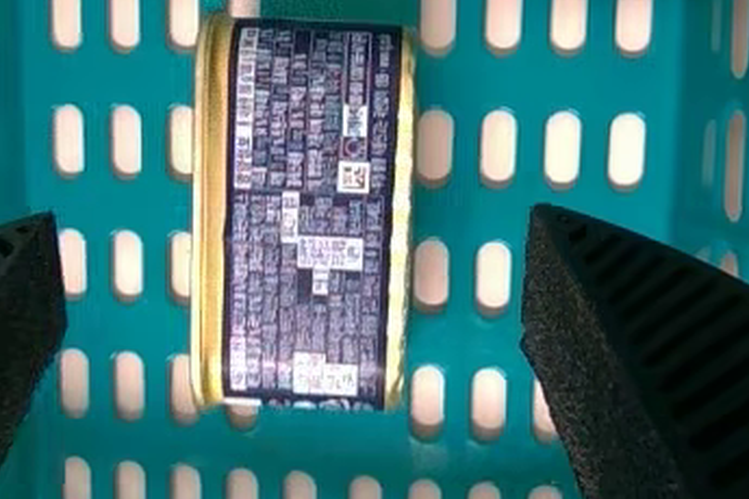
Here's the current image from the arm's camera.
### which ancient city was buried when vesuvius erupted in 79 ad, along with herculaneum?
pompeii

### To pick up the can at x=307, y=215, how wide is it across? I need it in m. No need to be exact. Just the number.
0.05

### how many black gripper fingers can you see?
there are two black gripper fingers.

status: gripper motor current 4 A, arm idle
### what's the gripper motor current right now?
the gripper motor current is 4 A.

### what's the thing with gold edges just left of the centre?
a metal can with a dark label

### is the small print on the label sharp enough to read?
no, it's too blurry

